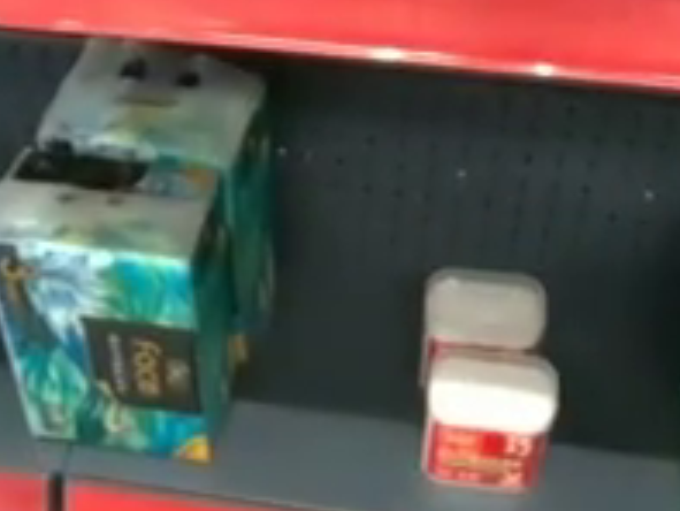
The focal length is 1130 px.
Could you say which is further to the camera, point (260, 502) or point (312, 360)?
point (312, 360)

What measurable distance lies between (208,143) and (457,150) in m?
0.22

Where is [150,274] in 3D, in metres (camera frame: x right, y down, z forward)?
(-0.109, 0.012, 0.639)

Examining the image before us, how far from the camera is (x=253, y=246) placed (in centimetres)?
78.0

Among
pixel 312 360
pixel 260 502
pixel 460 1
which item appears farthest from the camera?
pixel 312 360

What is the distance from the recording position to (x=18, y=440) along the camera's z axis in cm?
74.0

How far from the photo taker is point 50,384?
2.309 feet

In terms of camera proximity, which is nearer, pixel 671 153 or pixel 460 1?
pixel 460 1

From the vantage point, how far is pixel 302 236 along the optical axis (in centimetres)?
89.7

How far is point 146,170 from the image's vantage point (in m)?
0.68

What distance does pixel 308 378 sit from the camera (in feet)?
2.62

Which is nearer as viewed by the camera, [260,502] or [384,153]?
[260,502]

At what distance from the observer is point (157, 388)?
2.278ft

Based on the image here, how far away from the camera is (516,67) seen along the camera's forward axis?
1.578 ft

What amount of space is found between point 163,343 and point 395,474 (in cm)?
18.3

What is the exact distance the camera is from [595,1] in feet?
1.55

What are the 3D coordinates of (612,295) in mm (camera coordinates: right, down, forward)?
(211, 34, 892)

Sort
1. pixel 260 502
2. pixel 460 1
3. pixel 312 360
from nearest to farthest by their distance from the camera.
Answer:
pixel 460 1
pixel 260 502
pixel 312 360

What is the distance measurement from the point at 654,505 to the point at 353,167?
332 millimetres

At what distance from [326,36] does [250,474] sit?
342mm

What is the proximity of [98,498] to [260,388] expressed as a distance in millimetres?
141

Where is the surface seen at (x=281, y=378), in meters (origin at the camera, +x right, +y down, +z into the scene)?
(-0.043, 0.089, 0.797)

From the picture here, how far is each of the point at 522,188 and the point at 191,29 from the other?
1.388 feet
